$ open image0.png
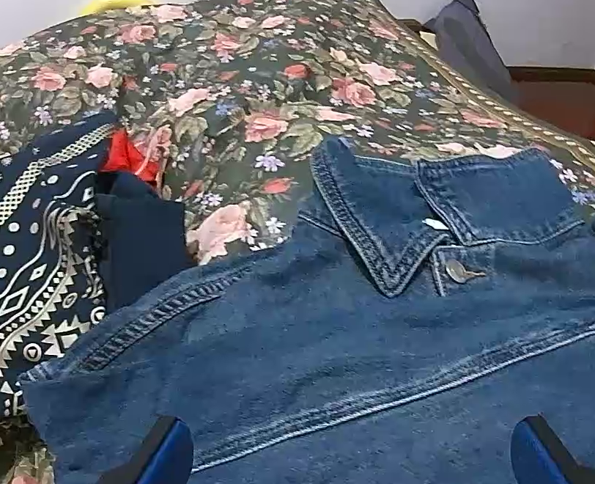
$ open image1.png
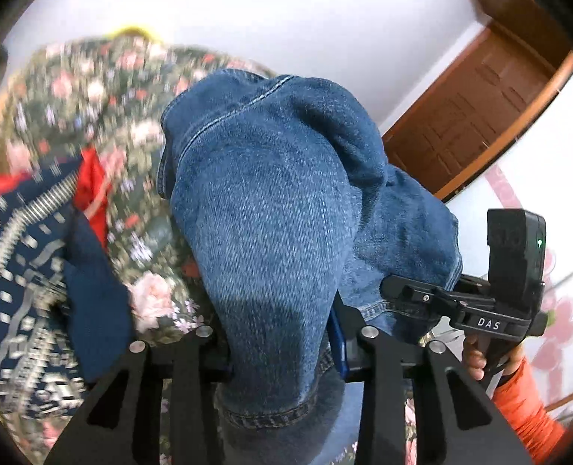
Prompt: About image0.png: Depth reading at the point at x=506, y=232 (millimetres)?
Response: 279 millimeters

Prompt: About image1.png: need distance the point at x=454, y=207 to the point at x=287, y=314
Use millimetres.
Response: 1247 millimeters

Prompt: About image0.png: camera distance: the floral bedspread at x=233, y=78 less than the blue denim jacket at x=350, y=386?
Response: no

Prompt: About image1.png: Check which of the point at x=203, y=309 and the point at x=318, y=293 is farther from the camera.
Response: the point at x=203, y=309

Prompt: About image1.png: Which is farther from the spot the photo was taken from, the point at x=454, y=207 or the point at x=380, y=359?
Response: the point at x=454, y=207

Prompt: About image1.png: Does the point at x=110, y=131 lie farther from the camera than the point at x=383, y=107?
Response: no

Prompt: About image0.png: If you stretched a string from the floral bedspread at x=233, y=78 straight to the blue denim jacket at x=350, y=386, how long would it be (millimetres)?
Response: 420 millimeters

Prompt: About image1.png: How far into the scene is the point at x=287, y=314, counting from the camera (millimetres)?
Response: 76 millimeters

